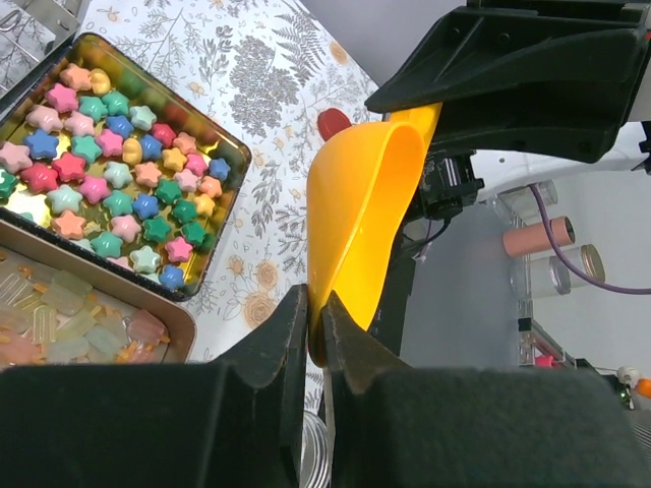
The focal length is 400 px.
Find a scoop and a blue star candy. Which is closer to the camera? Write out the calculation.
Scoop: at (364, 172), depth ≈ 14.4 cm
Blue star candy: at (42, 144), depth ≈ 30.2 cm
Depths: 14.4 < 30.2
Answer: scoop
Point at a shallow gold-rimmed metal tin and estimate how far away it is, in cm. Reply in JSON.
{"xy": [92, 51], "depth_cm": 32.7}
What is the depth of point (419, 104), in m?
0.206
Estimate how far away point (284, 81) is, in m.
0.544
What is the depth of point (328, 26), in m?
0.683
